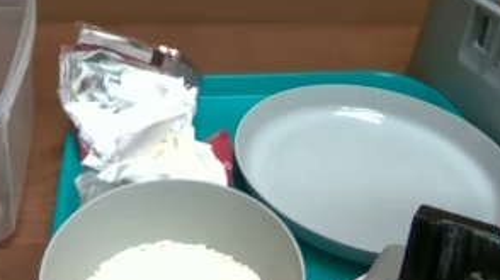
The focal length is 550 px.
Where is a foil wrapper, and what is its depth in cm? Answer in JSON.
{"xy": [130, 80], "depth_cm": 38.9}
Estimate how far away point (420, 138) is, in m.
0.425
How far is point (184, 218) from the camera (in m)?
0.304
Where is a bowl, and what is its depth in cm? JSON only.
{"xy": [179, 211], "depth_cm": 30.3}
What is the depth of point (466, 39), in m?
0.436
